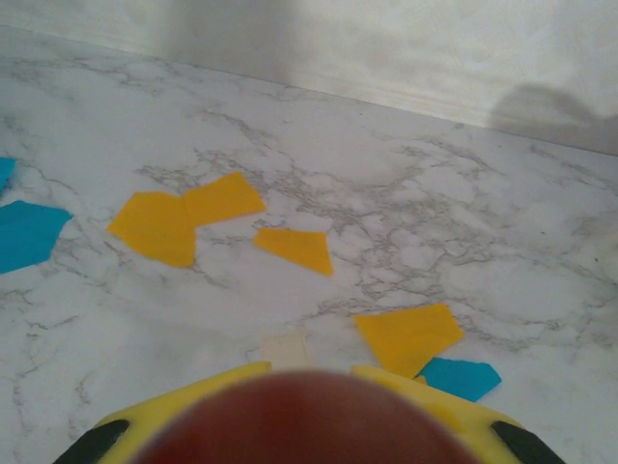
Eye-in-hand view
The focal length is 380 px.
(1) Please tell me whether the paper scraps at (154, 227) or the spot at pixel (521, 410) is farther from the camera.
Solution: The paper scraps at (154, 227)
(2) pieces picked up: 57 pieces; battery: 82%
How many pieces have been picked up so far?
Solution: 57 pieces
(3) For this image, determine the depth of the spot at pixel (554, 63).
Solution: About 363 mm
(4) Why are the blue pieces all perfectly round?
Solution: The blue pieces aren't round; they have straight edges and corners.
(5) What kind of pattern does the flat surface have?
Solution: Grey marble-like veins on white
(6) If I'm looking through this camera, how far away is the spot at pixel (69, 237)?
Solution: About 286 mm
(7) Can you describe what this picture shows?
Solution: Flat orange-yellow and blue pieces are scattered on a marbled surface, with a yellow gripper and a blurry reddish-brown rounded shape at the bottom edge.
